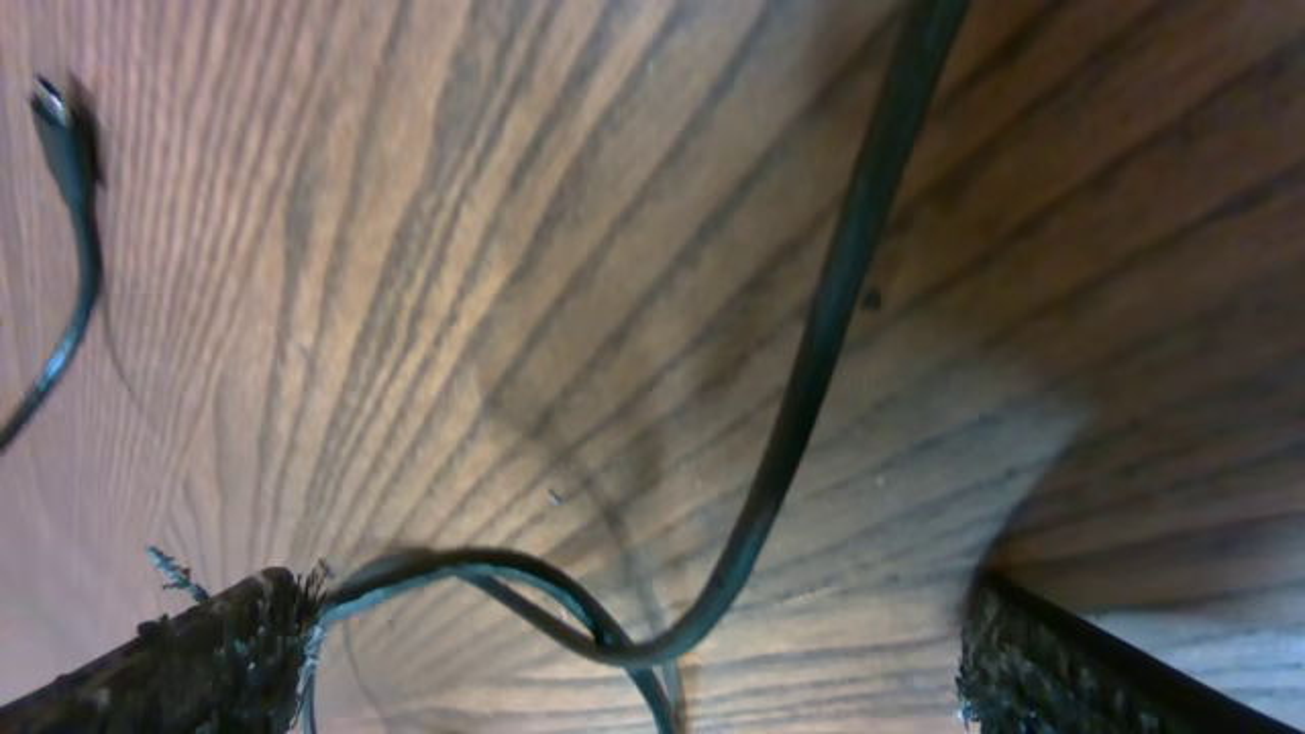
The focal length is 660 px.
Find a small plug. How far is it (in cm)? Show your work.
Position in the image: (66, 125)
Opposite edges: (52, 84), (89, 205)
Apparent size = sqrt((89 - 52)**2 + (205 - 84)**2) = 127 px
Actual size ~ 3.0 cm
Depth = focal length * actual size / apparent size = 660 * 3.0 / 127 = 15.6 cm
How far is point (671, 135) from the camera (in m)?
0.09
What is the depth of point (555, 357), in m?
0.12
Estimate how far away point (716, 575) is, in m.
0.12
